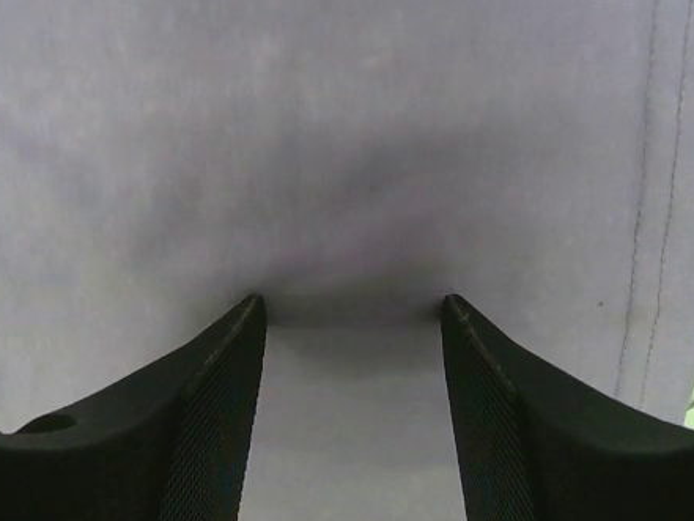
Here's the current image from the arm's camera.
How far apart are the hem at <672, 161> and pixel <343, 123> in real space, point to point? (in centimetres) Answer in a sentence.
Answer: The Euclidean distance from the hem at <672, 161> to pixel <343, 123> measures 7.2 cm.
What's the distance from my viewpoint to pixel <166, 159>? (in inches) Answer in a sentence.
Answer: Pixel <166, 159> has a depth from the camera of 5.3 in.
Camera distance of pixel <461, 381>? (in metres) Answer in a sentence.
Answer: The distance between the lens and pixel <461, 381> is 0.120 m.
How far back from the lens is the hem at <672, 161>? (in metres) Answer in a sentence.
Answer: The distance from the camera to the hem at <672, 161> is 0.131 m.
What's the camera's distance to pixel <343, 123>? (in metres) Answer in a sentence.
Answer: Relative to the camera, pixel <343, 123> sits at a depth of 0.129 m.
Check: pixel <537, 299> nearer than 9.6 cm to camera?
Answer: No.
